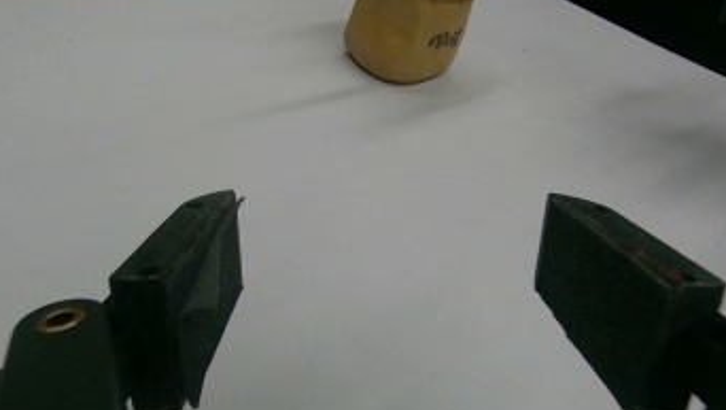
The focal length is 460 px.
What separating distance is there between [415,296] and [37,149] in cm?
18.2

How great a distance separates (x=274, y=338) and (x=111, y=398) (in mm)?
118

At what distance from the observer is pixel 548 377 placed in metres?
0.18

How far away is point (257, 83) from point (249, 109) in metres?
0.03

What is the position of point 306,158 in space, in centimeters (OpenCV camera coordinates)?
(-3.0, -2.5, 24.2)

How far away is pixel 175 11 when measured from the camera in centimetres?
32.7

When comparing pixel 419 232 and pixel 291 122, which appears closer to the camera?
pixel 419 232

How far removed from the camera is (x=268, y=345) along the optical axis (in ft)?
0.54

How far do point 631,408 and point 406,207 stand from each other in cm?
16.1

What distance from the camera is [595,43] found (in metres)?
0.47

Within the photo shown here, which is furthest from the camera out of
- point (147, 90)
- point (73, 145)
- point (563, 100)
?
point (563, 100)

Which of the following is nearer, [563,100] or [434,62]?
[434,62]

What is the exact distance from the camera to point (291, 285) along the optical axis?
0.18 meters

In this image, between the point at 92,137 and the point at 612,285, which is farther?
the point at 92,137

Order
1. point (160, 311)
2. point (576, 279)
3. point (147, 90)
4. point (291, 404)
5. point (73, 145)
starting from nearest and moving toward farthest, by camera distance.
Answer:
point (160, 311) < point (576, 279) < point (291, 404) < point (73, 145) < point (147, 90)

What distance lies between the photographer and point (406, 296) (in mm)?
193

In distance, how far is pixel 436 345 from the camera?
0.18m

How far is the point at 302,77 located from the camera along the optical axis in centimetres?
30.0

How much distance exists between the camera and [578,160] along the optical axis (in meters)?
0.30

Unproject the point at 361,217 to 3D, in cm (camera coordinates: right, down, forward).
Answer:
(-0.1, 0.6, 21.9)

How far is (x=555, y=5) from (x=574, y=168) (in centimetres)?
33.0

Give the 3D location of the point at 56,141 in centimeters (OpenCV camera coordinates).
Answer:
(-14.4, -3.0, 20.9)

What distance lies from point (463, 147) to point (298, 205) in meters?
0.12
